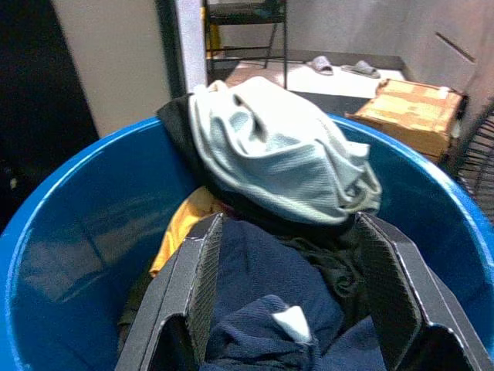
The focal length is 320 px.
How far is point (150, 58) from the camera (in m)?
0.924
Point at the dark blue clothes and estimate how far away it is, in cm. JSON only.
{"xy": [266, 297], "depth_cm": 19.8}
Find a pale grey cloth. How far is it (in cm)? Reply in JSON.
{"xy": [270, 151], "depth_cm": 24.6}
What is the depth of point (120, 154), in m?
0.281
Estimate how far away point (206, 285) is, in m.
0.082
